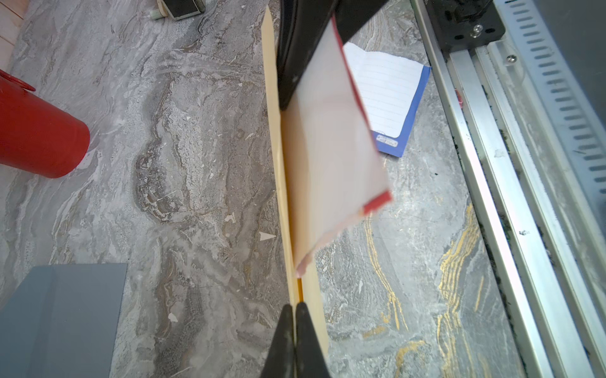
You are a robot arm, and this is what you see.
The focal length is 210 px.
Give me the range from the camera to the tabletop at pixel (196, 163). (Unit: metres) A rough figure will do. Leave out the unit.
0.27

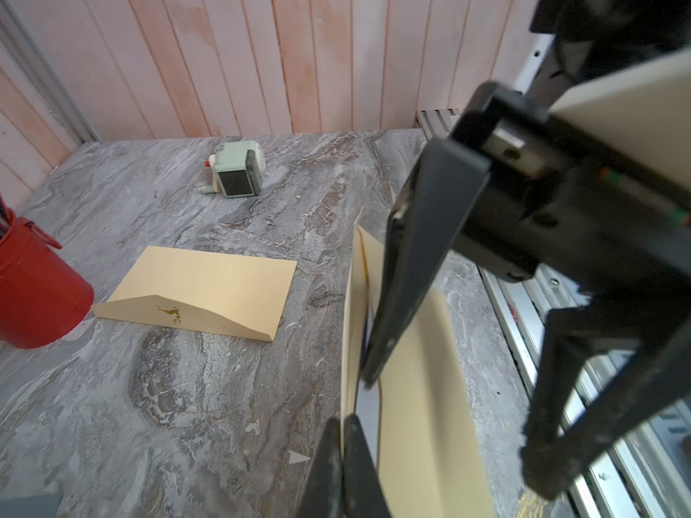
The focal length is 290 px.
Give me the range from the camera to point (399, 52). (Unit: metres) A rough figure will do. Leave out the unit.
0.56

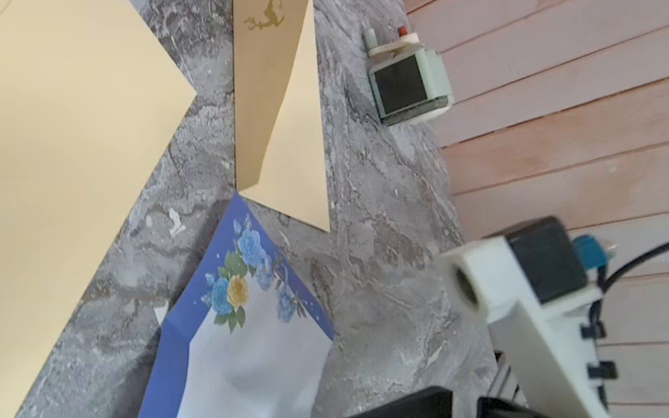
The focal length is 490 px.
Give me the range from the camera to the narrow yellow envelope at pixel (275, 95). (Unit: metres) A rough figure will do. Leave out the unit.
0.30

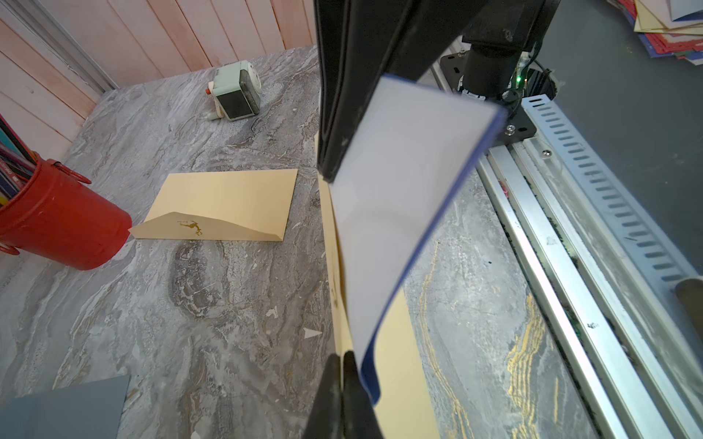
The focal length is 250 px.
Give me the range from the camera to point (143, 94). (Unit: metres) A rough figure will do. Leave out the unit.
0.53

